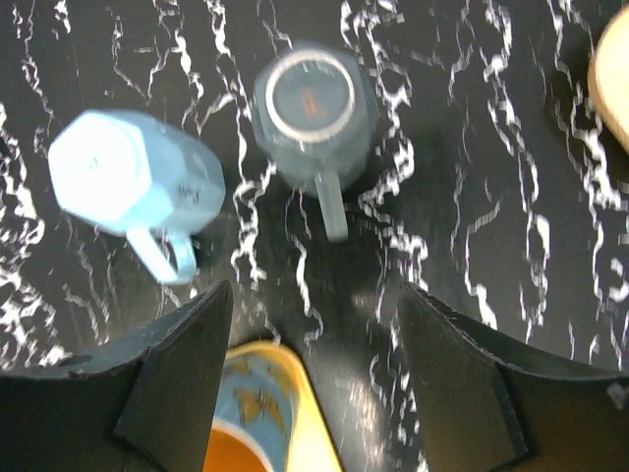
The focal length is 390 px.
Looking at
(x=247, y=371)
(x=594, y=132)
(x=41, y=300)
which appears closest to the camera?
(x=247, y=371)

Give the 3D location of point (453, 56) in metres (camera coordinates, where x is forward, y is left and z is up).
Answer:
(0.308, -0.109, 0.148)

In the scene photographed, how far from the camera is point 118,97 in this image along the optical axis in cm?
32.2

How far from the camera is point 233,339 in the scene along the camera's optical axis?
32.2cm

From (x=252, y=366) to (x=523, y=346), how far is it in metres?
0.231

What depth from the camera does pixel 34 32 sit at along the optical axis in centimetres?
32.4

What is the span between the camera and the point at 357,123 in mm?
206

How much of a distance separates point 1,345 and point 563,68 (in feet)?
1.725

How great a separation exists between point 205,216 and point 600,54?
1.018 ft

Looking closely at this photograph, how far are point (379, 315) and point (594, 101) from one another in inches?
9.19

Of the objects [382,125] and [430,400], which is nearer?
[430,400]

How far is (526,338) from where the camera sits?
1.017ft

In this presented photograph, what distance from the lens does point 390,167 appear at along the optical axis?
1.025ft

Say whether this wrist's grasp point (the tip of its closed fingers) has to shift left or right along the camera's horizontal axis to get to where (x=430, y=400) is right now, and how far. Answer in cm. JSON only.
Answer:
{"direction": "right", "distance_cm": 3.2}

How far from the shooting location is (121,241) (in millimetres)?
325

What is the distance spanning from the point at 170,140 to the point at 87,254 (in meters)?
0.158

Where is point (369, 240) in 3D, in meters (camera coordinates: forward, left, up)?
(0.315, -0.041, 0.000)

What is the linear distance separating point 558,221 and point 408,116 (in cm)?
14.7

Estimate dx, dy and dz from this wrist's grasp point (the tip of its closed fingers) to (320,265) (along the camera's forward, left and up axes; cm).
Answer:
(16.8, -0.4, -0.1)

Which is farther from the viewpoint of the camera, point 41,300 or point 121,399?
point 41,300

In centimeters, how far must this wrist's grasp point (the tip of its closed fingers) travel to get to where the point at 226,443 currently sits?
12.1

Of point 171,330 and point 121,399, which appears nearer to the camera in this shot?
point 121,399

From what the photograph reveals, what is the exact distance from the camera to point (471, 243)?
12.22 inches

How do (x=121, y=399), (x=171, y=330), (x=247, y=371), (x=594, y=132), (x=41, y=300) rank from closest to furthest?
(x=121, y=399) < (x=171, y=330) < (x=247, y=371) < (x=594, y=132) < (x=41, y=300)

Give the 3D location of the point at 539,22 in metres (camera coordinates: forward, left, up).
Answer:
(0.304, -0.176, 0.174)

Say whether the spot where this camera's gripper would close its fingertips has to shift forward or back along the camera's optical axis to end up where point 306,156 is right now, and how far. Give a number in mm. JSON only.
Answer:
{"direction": "forward", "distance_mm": 60}

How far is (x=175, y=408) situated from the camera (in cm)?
8.8
